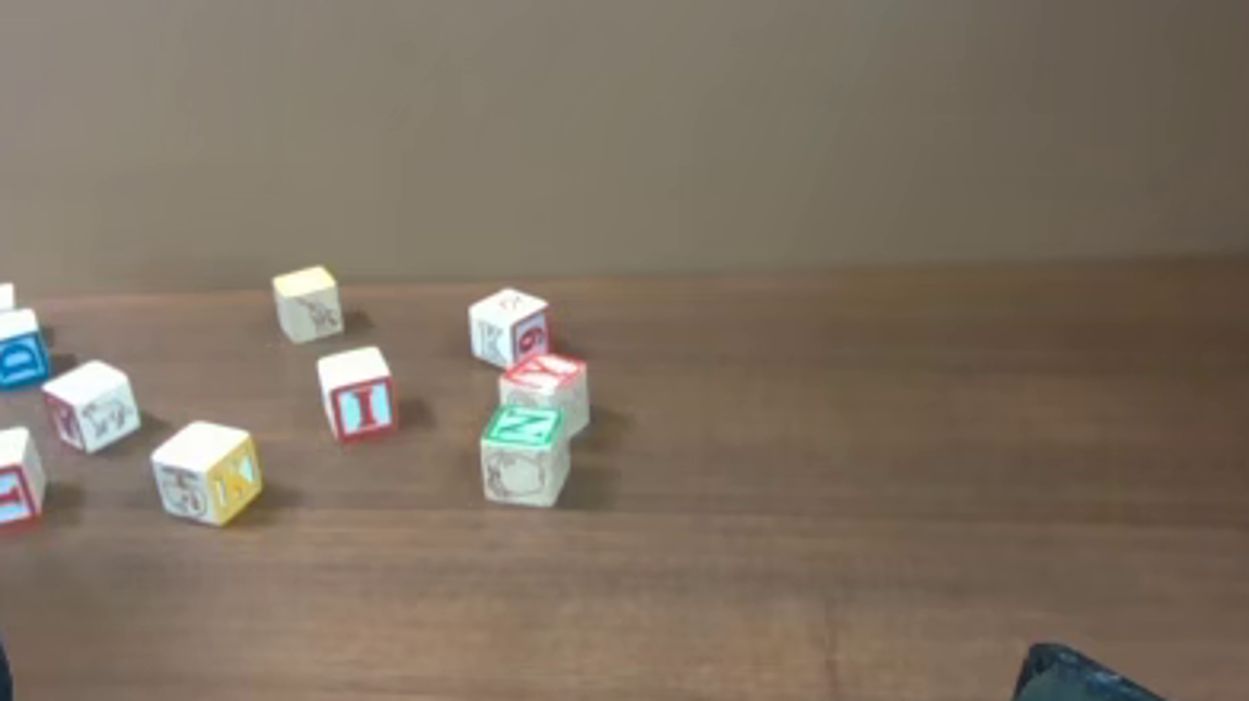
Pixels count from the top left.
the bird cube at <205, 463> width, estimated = 43 mm.
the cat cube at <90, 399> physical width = 38 mm.
